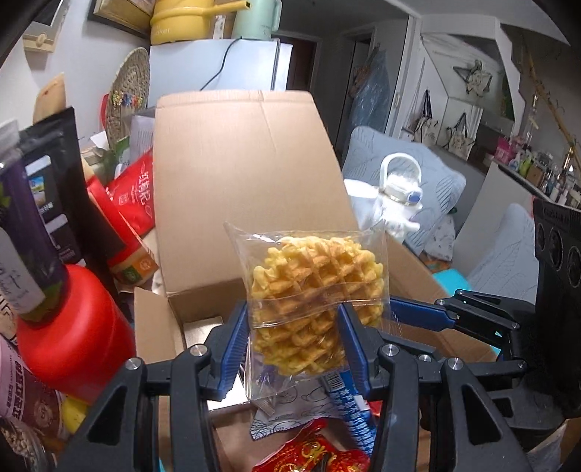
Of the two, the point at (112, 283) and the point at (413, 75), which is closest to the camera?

the point at (112, 283)

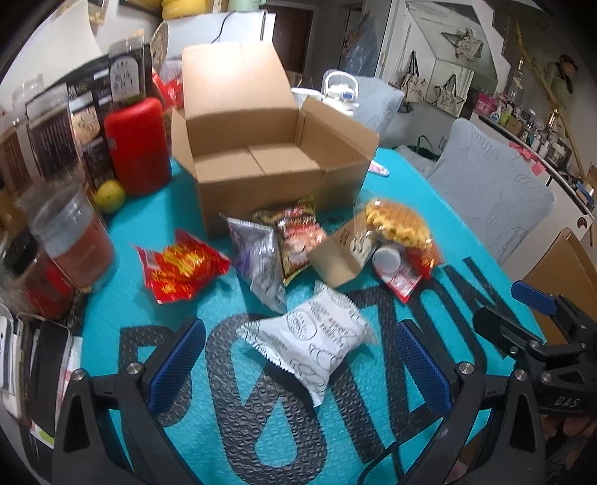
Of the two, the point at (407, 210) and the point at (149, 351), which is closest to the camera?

the point at (149, 351)

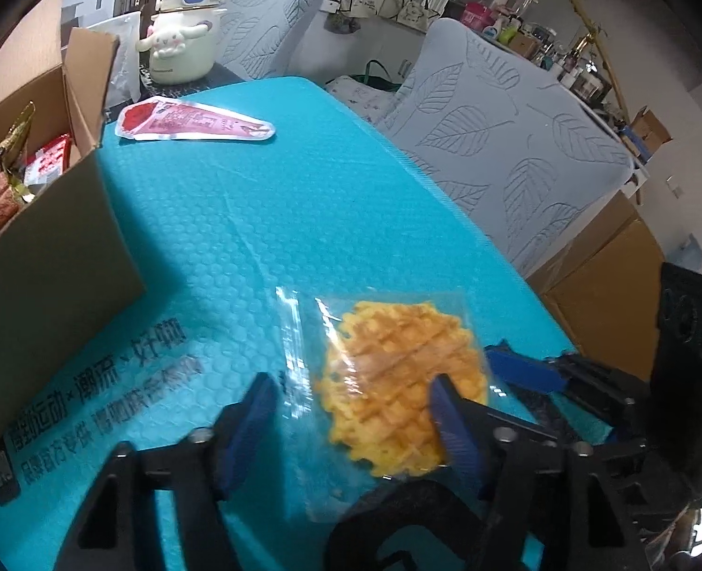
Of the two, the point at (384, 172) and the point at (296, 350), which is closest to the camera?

the point at (296, 350)

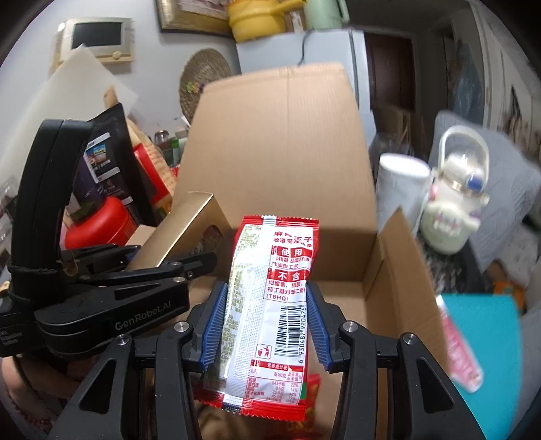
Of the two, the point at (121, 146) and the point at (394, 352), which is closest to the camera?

the point at (394, 352)

